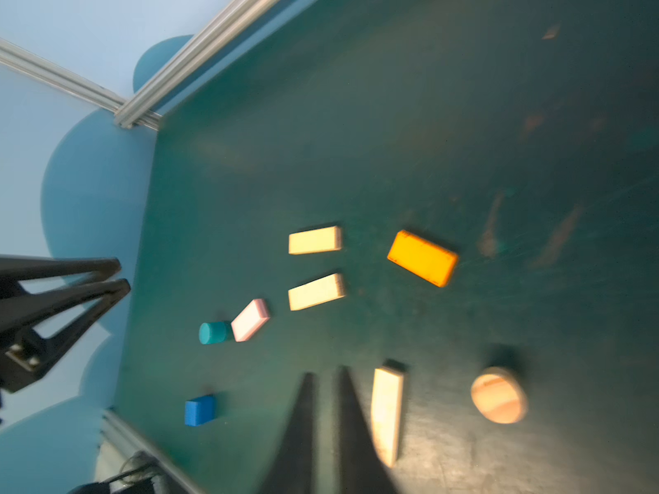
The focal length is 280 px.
The spot at column 474, row 418 closer than the spot at column 103, row 285? Yes or no?
no

What's the camera depth reading for the spot at column 574, row 182? No need to be exact. Tell me briefly.
About 22 centimeters.

distance from the spot at column 103, row 285 to the spot at column 515, row 205? No need to be exact. Tell me briefly.
Looks like 33 centimeters.

Is the spot at column 370, row 250 nearer the camera than the spot at column 601, row 259, or is it the reverse? Answer in a sentence.
The spot at column 601, row 259 is nearer the lens.

For this image, is the camera closer to the spot at column 515, row 205 or not, when compared with the spot at column 372, row 343? Yes or no?
yes

How far from the spot at column 574, row 182 is the spot at column 474, row 418? No need to be exact. Tell me briefly.
Looks like 19 centimeters.

